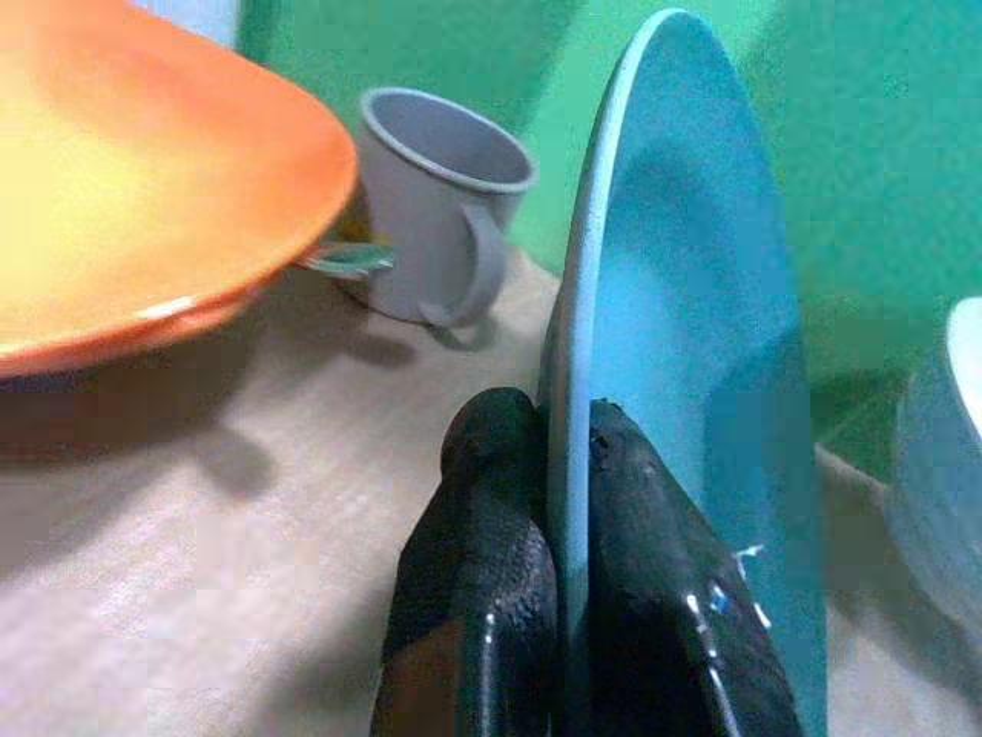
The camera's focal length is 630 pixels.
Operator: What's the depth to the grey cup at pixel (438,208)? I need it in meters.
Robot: approximately 0.248 m
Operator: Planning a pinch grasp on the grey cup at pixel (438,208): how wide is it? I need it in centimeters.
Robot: approximately 6.4 cm
